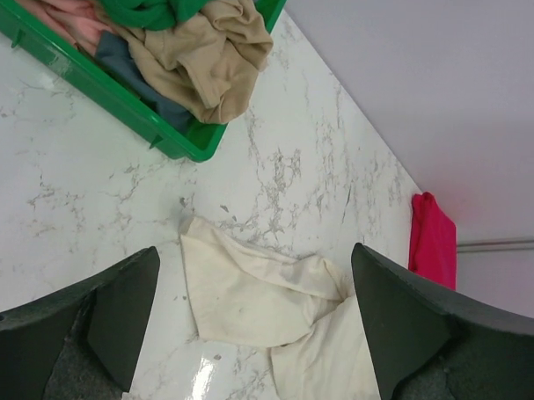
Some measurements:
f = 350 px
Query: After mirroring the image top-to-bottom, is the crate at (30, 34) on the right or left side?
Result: left
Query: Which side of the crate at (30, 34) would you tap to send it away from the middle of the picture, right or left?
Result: right
